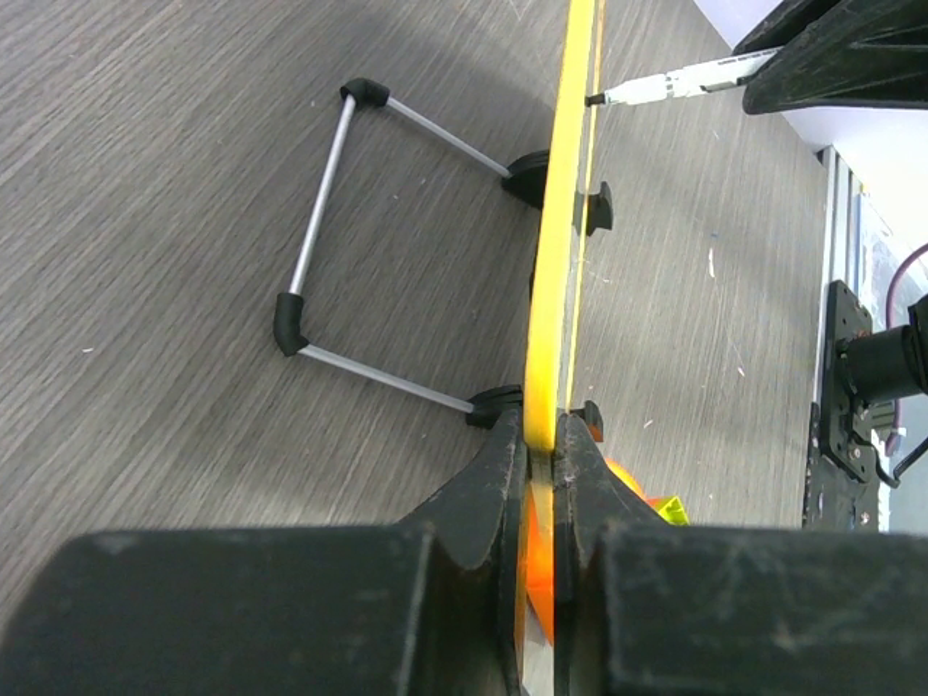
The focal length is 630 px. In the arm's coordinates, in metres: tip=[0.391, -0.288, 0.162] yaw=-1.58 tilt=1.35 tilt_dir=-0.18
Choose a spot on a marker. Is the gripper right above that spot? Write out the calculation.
Marker: pixel (703, 79)
Spot straight below the gripper: (326, 508)
Offset right in the picture ≈ 0.051 m
Offset up in the picture ≈ 0.125 m
Picture right, in the arm's axes = (cos(yaw), sin(yaw)) = (cos(-1.58), sin(-1.58)) = (-0.009, -1.000)
Picture up, in the arm's axes = (-sin(yaw), cos(yaw)) = (1.000, -0.009)
Move = offset right · picture right + offset up · picture up = 0.051 · (-0.009, -1.000) + 0.125 · (1.000, -0.009) = (0.125, -0.052) m
Goal = tip + move = (0.391, -0.288) + (0.125, -0.052) = (0.516, -0.340) m
Distance to move = √(0.125² + (-0.052)²) = 0.135 m
Lined up (within 0.02 m)? 0.135 ≥ 0.02, so no
